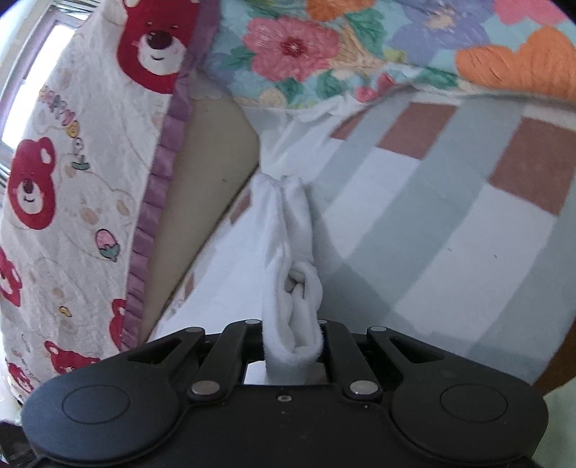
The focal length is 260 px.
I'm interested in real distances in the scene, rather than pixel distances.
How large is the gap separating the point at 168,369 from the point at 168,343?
0.061 ft

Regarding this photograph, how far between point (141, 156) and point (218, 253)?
24.6 cm

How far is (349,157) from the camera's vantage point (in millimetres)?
281

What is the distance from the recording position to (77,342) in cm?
60.3

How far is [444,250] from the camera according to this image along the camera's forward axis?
0.15 meters

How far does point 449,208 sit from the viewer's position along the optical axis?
0.510ft

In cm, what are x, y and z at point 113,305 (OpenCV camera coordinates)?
(-43.1, 14.7, 57.9)

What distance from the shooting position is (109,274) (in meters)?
0.54

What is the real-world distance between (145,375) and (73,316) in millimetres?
766

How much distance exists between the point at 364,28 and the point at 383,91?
0.11m

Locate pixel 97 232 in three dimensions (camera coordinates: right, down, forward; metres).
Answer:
(-0.415, -0.032, 0.498)

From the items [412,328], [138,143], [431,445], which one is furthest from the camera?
[138,143]

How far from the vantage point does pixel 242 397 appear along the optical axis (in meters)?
0.05

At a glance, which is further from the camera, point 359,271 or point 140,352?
point 359,271

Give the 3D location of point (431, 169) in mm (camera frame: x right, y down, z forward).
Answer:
(116, -61, 181)

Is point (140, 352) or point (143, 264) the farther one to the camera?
point (143, 264)

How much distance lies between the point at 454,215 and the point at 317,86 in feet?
1.10

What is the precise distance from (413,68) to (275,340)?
0.28 m

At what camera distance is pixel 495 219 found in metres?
0.12

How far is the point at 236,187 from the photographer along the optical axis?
1.793ft

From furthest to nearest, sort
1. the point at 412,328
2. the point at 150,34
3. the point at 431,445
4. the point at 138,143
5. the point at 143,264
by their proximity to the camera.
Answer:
1. the point at 143,264
2. the point at 138,143
3. the point at 150,34
4. the point at 412,328
5. the point at 431,445

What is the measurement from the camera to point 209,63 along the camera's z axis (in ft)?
1.27

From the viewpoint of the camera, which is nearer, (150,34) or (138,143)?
(150,34)
